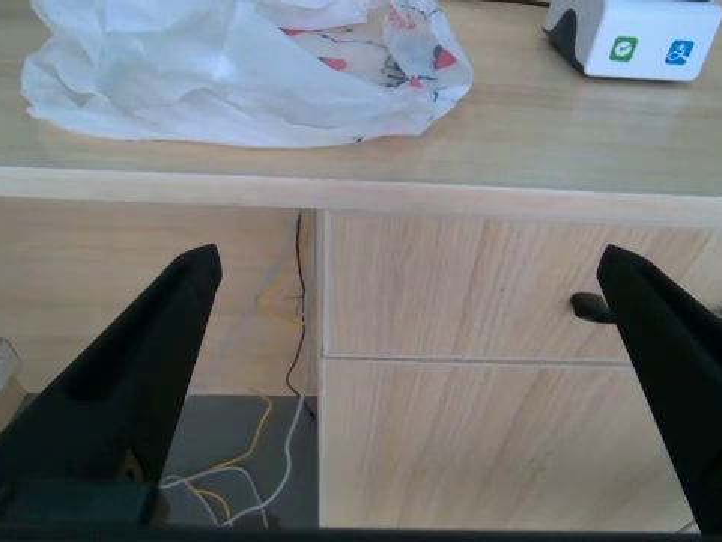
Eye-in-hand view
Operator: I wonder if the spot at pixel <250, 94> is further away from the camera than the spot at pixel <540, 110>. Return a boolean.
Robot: False
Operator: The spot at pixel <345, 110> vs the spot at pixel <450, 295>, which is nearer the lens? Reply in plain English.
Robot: The spot at pixel <345, 110>, I think.
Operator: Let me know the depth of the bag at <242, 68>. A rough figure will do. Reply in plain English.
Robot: I'd say 206 millimeters.
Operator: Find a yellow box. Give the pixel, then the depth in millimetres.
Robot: I can't answer that: there isn't a yellow box in the photo.
